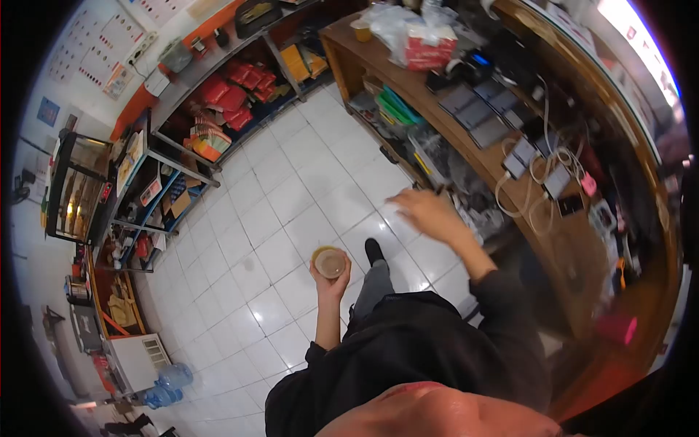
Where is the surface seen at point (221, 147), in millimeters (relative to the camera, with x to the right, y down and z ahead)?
(-1151, -563, 1626)

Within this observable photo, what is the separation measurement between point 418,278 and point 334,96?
1.603m

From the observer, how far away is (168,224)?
167.5 cm

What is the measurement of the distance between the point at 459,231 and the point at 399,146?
3.888 ft

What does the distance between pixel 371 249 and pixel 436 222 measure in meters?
1.071

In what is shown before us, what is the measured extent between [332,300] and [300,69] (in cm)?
183.1

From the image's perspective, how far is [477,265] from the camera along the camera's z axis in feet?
1.132

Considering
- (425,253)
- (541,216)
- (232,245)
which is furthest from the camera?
(232,245)

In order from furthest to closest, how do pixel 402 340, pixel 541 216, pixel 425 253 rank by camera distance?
pixel 425 253
pixel 541 216
pixel 402 340

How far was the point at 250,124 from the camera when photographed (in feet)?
5.865

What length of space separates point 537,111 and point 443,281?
1165 mm

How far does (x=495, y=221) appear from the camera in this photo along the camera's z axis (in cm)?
100.2

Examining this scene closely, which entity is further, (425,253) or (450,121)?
(425,253)

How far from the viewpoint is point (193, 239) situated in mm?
1770

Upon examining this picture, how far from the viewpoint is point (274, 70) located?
170.5cm

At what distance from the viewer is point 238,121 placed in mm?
1615

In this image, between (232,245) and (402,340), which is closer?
(402,340)

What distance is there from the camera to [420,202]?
1.184 ft

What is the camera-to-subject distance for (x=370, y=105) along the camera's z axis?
1.515 m

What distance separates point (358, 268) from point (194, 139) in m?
1.775

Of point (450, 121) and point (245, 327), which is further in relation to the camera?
point (245, 327)

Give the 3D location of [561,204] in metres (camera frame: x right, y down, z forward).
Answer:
(0.753, -0.030, 0.558)

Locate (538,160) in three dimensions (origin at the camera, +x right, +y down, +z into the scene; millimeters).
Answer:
(673, -193, 604)
